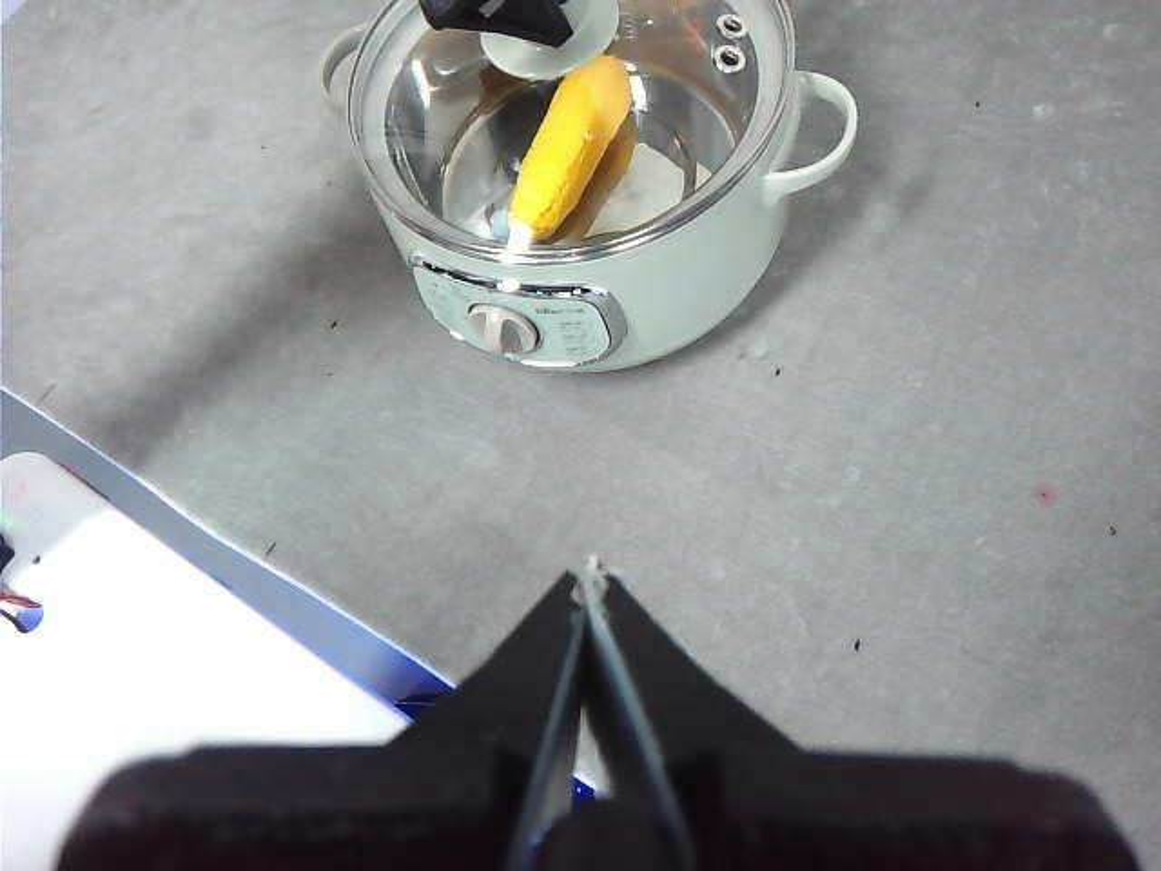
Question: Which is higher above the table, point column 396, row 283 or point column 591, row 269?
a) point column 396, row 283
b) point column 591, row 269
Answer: b) point column 591, row 269

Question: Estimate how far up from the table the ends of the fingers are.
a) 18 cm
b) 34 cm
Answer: b) 34 cm

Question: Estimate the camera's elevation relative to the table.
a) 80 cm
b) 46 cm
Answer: b) 46 cm

